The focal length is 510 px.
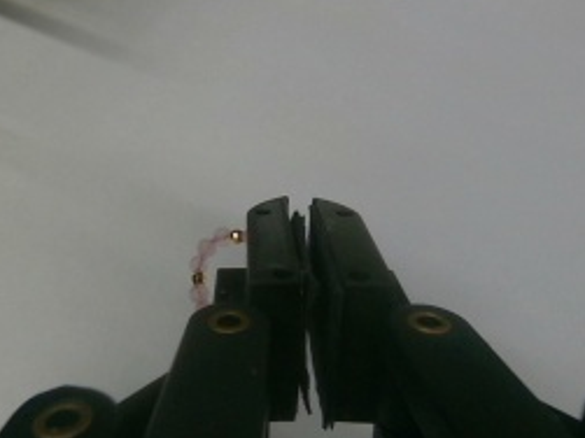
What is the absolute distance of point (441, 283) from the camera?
7.15 inches

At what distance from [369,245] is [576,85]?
199 mm

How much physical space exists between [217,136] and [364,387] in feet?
0.48

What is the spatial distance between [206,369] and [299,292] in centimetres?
2.2

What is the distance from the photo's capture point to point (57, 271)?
0.558ft

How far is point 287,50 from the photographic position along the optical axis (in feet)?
0.78

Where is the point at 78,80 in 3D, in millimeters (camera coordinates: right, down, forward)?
(-95, -62, 216)

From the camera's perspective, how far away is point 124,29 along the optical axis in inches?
9.28

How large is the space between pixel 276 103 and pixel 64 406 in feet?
0.58

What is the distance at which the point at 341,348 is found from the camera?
0.08m

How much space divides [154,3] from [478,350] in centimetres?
23.8

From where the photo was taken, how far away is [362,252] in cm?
8.6

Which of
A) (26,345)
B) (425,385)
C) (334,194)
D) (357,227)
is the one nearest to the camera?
(425,385)

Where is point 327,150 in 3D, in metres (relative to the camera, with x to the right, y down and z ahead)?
(0.014, -0.028, 0.208)

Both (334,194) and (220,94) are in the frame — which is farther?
(220,94)

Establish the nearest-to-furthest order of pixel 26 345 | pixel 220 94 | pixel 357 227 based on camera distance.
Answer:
pixel 357 227
pixel 26 345
pixel 220 94

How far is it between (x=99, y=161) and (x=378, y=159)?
4.39 inches

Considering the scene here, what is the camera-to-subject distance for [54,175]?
19.0 centimetres

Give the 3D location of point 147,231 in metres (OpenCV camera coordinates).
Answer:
(-0.053, 0.005, 0.181)

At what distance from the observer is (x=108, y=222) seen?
18.2cm

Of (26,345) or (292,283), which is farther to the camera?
(26,345)

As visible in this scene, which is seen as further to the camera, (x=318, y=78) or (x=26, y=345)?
(x=318, y=78)

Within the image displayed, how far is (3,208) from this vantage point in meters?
0.18
